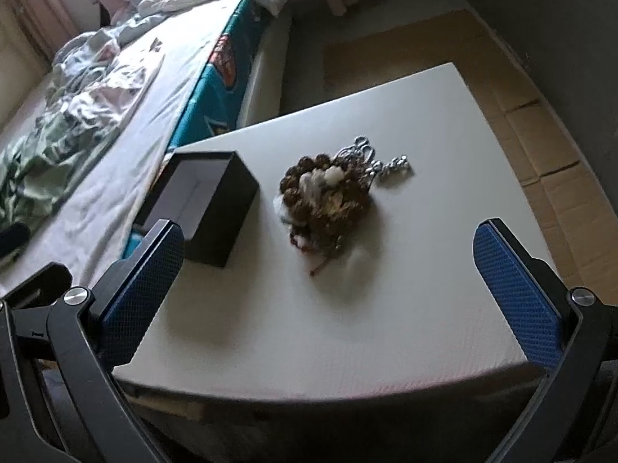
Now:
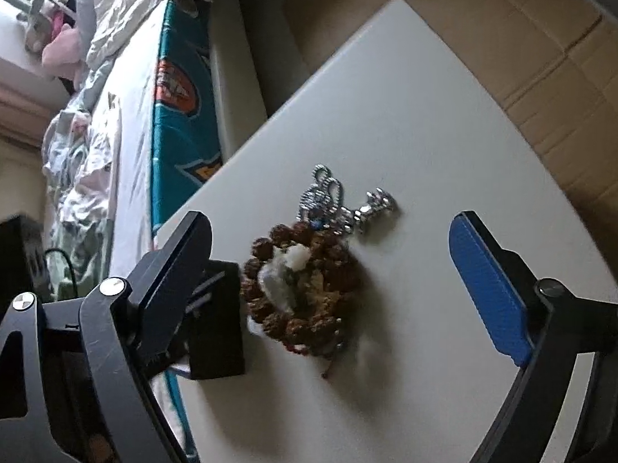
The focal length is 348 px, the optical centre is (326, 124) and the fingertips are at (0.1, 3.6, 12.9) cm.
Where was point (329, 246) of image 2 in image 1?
[357, 176]
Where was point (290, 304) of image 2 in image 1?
[316, 201]
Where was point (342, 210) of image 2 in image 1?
[371, 162]
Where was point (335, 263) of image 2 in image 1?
[360, 185]
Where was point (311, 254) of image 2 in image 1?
[344, 176]
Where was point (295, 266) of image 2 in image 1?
[329, 180]
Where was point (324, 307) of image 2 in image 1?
[342, 210]
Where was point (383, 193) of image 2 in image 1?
[405, 160]
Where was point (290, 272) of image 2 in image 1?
[324, 182]
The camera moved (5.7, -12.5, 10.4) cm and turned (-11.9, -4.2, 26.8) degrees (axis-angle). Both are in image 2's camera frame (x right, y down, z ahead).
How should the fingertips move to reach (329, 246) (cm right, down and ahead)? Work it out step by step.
Match in image 1: (357, 176)
Lens distortion: small
Without the rotation = (357, 176) rotated by (11.9, 4.2, -26.8) degrees = (386, 80)
Shift in y = 80 - 246 = -166 px
Pixels from centre = 80 - 124 = -44 px
Depth = (focal length * move down - pixels from centre * move ahead) / shift = (348 * (-12.5) - (-44) * 10.4) / (-166) = (-4350 - (-457.6)) / (-166) = -3892.4 / (-166) = 23.4 cm
Right of the camera ~ 0.2 cm
Down from the camera ~ 8.6 cm
From the fingertips = (right, down, depth) - fingertips = (0.2, 8.6, 23.4) - (0.1, 3.6, 12.9) = (0.1, 5.0, 10.5) cm
Between the fingers? no
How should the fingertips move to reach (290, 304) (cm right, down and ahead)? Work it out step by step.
Match in image 1: (316, 201)
Lens distortion: too large to triangulate
Depth by eye ~ 21.6 cm
Right of the camera ~ -2.5 cm
Down from the camera ~ 12.4 cm
From the fingertips = (right, down, depth) - fingertips = (-2.5, 12.4, 21.6) - (0.1, 3.6, 12.9) = (-2.6, 8.8, 8.7) cm
Between the fingers? no
